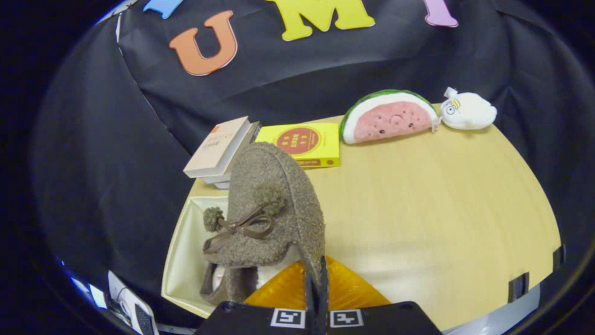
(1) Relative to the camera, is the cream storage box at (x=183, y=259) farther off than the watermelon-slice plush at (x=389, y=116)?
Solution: No
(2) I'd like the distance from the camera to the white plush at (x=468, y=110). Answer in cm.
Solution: About 39.3 cm
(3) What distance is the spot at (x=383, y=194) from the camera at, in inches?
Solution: About 16.5 in
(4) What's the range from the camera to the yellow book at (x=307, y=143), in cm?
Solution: About 56.6 cm
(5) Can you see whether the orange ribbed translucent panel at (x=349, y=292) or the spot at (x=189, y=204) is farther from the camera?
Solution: The spot at (x=189, y=204)
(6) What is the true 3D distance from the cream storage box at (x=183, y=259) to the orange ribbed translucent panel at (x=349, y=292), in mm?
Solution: About 376 mm
